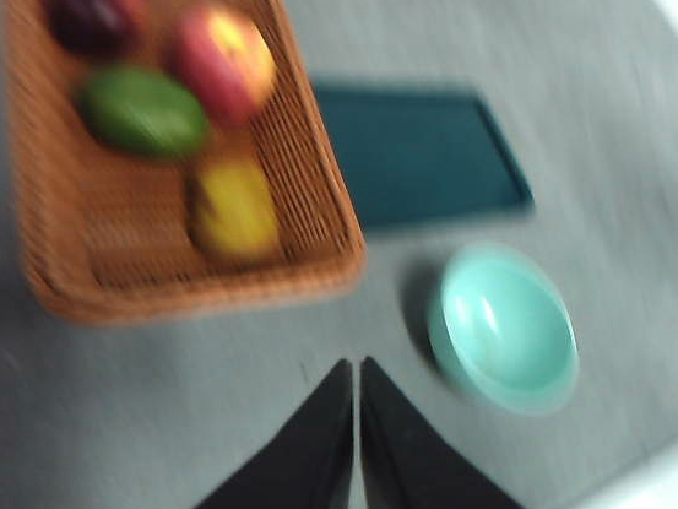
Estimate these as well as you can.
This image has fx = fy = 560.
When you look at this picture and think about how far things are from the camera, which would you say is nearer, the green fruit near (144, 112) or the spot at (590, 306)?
green fruit near (144, 112)

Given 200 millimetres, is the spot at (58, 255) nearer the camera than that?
No

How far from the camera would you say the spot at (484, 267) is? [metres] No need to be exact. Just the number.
0.45

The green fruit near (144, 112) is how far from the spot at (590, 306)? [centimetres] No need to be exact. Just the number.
44

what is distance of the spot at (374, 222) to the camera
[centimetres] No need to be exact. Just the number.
47

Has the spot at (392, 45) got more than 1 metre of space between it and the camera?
No

